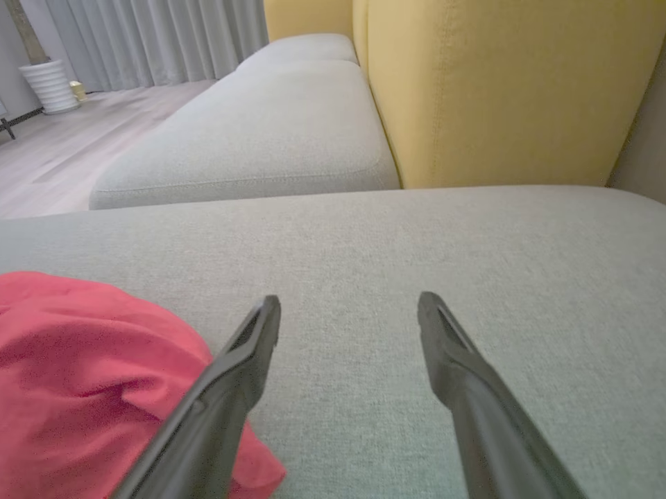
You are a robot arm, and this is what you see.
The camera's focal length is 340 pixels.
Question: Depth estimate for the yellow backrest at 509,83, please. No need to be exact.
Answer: Somewhere near 44cm.

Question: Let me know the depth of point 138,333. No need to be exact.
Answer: Roughly 15cm.

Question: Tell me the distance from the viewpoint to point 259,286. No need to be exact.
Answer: 27cm or so.

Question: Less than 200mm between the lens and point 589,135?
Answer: no

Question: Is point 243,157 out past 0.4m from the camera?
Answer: yes

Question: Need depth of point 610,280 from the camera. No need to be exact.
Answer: Somewhere near 25cm.

